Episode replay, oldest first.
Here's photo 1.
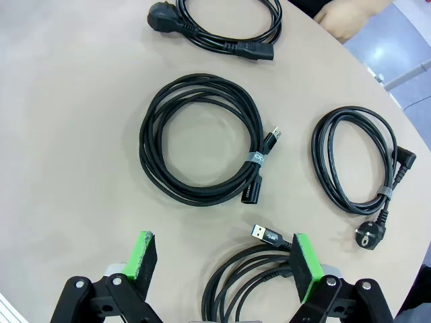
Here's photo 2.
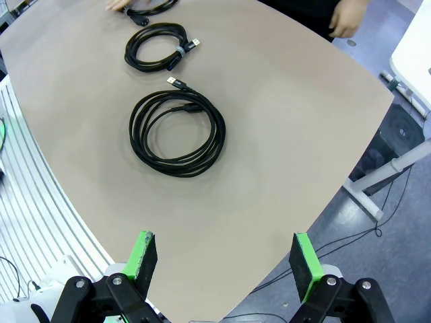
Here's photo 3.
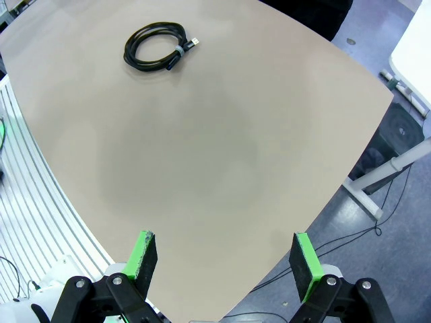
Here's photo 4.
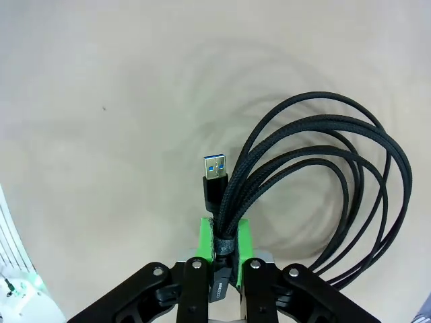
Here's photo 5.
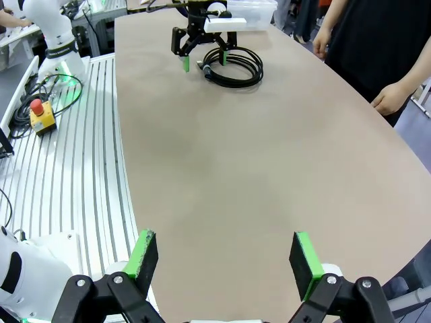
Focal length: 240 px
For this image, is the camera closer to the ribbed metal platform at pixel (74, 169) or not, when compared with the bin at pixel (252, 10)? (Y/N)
Y

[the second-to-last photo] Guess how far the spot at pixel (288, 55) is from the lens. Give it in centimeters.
15 centimeters

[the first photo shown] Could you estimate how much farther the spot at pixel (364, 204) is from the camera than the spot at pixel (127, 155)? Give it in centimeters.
4 centimeters

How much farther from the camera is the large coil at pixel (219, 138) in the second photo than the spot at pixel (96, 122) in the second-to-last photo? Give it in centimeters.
21 centimeters

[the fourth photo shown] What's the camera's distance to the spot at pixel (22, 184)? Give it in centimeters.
18 centimeters

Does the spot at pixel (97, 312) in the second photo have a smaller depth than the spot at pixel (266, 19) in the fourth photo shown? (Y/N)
Y

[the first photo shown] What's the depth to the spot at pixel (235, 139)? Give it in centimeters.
27 centimeters

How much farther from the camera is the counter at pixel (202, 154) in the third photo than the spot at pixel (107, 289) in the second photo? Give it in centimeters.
30 centimeters

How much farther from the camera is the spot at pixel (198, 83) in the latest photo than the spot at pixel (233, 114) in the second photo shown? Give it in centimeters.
13 centimeters

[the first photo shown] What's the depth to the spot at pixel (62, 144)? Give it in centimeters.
23 centimeters

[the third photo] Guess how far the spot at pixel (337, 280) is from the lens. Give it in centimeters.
9 centimeters

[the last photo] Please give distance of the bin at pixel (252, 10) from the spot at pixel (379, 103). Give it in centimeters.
49 centimeters

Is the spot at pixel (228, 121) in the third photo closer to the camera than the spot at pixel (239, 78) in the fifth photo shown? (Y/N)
Y

